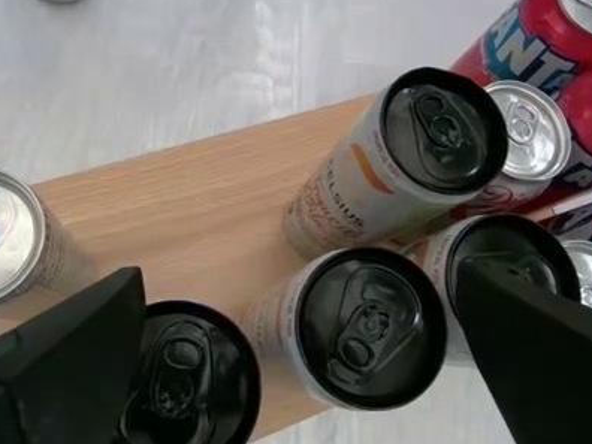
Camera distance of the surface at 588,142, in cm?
That's 27.9 centimeters.

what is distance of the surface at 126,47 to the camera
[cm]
Close to 38.6 centimeters.

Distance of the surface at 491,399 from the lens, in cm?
That's 38.6 centimeters.

